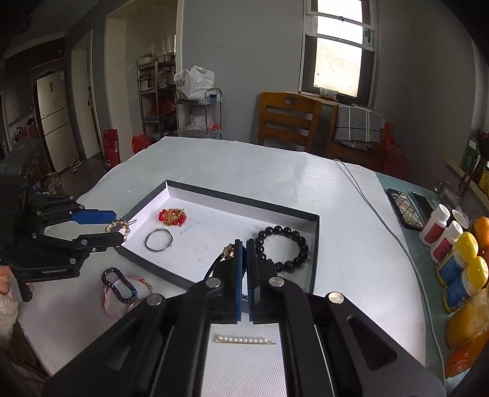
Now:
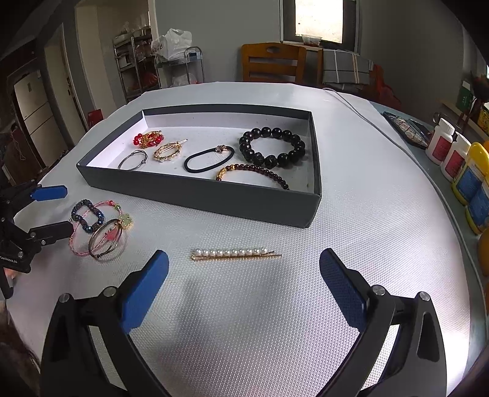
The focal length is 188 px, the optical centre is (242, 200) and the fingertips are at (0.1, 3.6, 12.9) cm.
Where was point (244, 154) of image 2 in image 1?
[258, 258]
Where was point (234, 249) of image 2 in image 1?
[245, 337]
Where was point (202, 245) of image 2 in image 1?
[222, 331]
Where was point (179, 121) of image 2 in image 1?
[200, 200]
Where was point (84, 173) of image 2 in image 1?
[118, 250]
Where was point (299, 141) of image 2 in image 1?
[304, 245]
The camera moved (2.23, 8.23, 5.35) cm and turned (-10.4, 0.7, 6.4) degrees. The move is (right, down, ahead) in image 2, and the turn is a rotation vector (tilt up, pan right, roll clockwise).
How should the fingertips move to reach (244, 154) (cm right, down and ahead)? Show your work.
In image 1: (258, 258)
Lens distortion: small
Corrected for the turn = (258, 258) rotated by (10.4, -0.7, -6.4) degrees = (259, 220)
Disparity in y = 220 - 154 = 66 px
Pixels from centre = 220 - 200 = 20 px
Depth = (focal length * move down - pixels from centre * move ahead) / disparity = (188 * 8.23 - 20 * 5.35) / 66 = (1547.24 - 107) / 66 = 1440.24 / 66 = 21.8 cm
Right of the camera = (x - centre x) * depth / focal length = (244 - 242) * 21.8 / 188 = 0.2 cm
Down from the camera = (y - centre y) * depth / focal length = (154 - 200) * 21.8 / 188 = -5.3 cm
From the fingertips = (right, down, depth) - fingertips = (0.2, -5.3, 21.8) - (0.1, 3.6, 12.9) = (0.1, -8.9, 8.9) cm
Between the fingers? no
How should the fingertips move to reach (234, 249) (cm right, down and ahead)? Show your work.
In image 1: (245, 337)
Lens distortion: too large to triangulate
Depth by eye: about 14.4 cm
Right of the camera = (x - centre x) * depth / focal length = (234 - 242) * 14.4 / 188 = -0.6 cm
Down from the camera = (y - centre y) * depth / focal length = (249 - 200) * 14.4 / 188 = 3.8 cm
From the fingertips = (right, down, depth) - fingertips = (-0.6, 3.8, 14.4) - (0.1, 3.6, 12.9) = (-0.7, 0.2, 1.5) cm
Between the fingers? maybe
